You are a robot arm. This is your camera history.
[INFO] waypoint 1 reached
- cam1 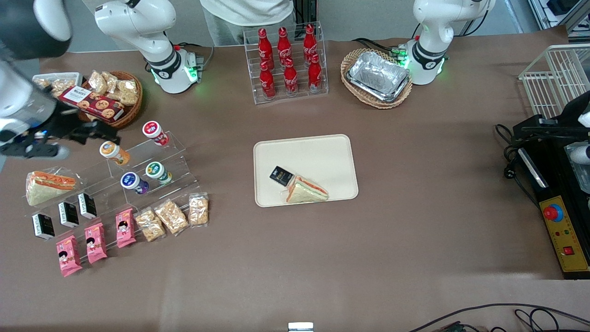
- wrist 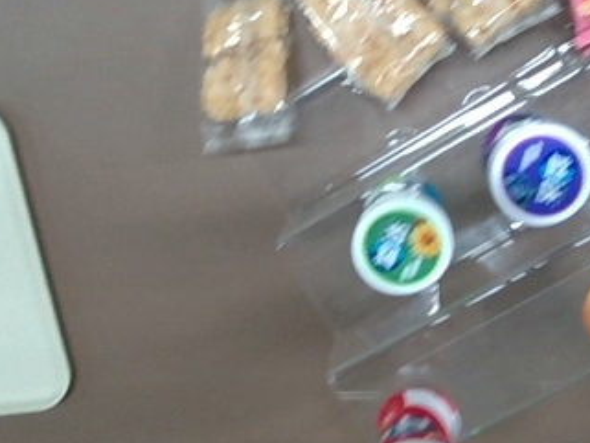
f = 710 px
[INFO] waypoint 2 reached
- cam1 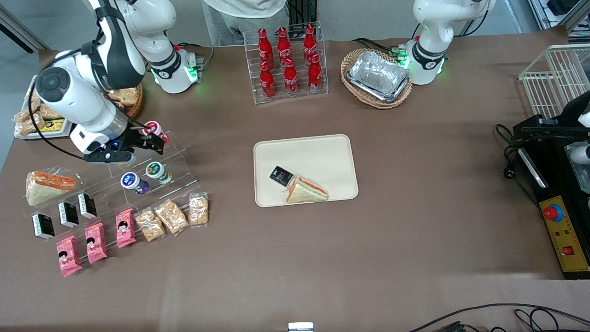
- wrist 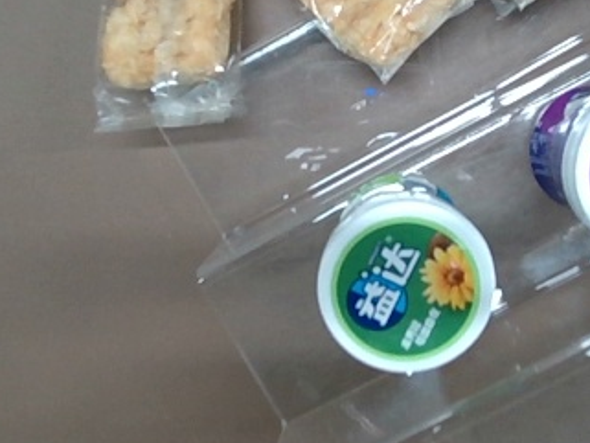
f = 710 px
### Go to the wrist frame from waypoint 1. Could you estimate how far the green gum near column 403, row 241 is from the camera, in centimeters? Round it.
39 cm

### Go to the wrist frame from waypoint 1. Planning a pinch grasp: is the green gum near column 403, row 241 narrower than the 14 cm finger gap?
yes

